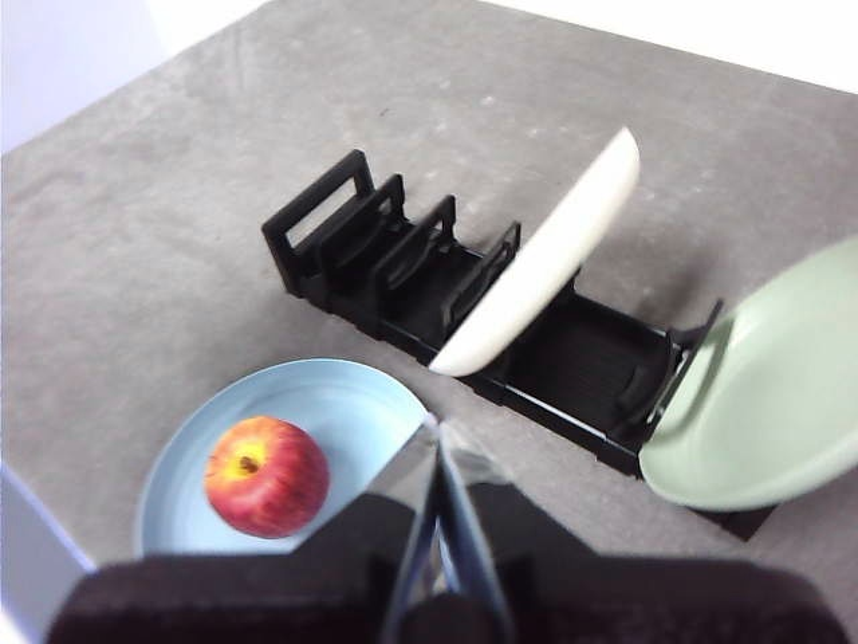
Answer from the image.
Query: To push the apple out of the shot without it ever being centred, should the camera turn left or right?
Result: Right
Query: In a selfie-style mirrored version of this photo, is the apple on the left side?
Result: No
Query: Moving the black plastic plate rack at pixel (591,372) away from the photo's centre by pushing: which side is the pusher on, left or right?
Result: Left
